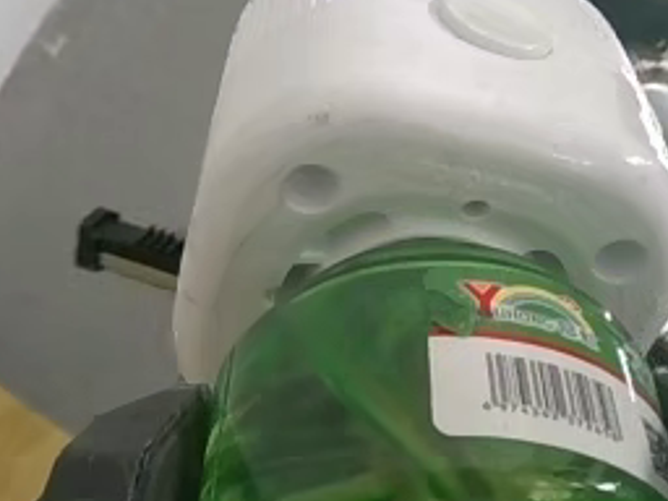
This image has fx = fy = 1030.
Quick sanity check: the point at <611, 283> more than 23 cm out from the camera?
Nope

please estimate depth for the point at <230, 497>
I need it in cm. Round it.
8 cm

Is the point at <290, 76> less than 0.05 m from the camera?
Nope

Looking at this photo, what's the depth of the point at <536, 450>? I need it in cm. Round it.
7 cm

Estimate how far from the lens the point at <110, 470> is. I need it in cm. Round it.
8 cm

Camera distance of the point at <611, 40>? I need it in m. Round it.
0.12 m

